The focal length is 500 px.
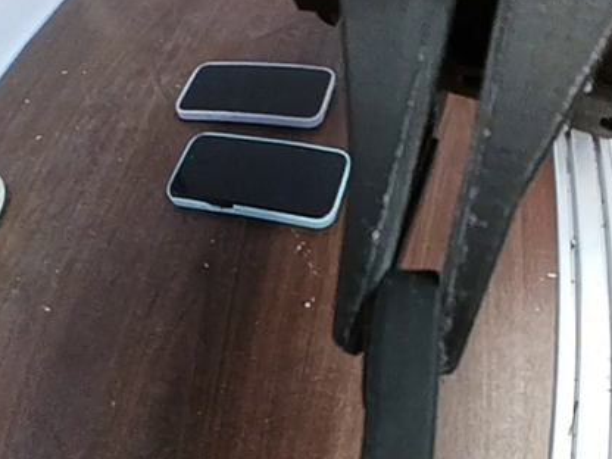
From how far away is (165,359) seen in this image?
35.2 cm

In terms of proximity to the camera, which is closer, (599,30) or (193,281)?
(599,30)

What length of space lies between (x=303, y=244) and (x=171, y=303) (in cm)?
11.4

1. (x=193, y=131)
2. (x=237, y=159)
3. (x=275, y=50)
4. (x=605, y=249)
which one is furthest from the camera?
(x=275, y=50)

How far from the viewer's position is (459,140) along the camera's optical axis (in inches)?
16.85

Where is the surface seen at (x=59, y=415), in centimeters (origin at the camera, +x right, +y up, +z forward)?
(-19.8, -13.7, 33.8)

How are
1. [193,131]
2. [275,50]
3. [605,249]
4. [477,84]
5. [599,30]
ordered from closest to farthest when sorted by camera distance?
[599,30] → [477,84] → [605,249] → [193,131] → [275,50]

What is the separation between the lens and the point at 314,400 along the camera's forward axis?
32.2cm

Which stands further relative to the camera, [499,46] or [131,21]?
[131,21]

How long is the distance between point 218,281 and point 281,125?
0.528 ft

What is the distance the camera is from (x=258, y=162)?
42.3cm

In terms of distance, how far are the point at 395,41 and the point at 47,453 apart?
1.252ft

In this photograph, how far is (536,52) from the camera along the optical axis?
0.240 feet

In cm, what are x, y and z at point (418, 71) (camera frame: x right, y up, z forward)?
(1.9, 2.8, 8.1)

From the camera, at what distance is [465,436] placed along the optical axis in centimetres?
29.5

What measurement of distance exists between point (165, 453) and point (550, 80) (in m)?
0.333

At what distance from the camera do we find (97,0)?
0.665 meters

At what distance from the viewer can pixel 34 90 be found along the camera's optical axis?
1.852 feet

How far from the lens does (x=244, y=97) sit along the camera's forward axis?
1.543 ft

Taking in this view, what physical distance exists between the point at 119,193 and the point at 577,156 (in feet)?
1.389

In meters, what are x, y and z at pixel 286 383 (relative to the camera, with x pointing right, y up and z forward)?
(-0.015, -0.106, 0.332)

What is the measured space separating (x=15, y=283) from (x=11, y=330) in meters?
0.047
